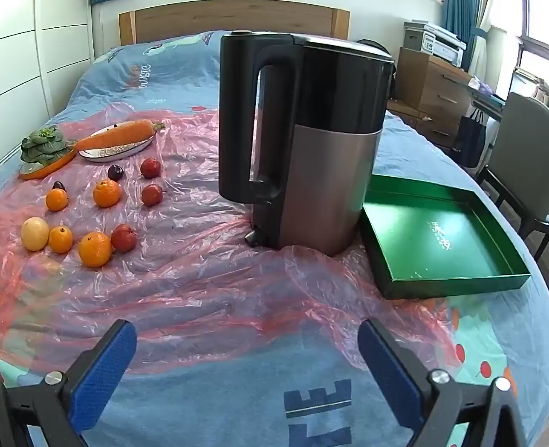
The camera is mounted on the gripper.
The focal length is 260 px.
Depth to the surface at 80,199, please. I'd estimate 13.6 inches.
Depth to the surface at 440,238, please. I'd estimate 13.7 inches.
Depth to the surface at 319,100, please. I'd estimate 7.8 inches.
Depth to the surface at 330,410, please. I'd estimate 6.8 inches.
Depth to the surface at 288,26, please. I'd estimate 54.1 inches.
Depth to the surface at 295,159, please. I'd estimate 9.4 inches.
